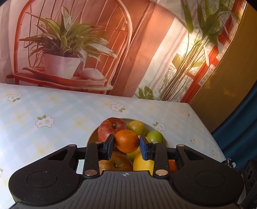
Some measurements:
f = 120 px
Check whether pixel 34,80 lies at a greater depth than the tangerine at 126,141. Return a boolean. true
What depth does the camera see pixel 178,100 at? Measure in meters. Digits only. 0.632
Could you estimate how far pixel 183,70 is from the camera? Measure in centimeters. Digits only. 50.1
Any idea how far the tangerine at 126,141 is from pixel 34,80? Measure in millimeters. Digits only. 444
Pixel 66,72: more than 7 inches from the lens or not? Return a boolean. true
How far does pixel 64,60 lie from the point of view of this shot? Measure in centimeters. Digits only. 34.1
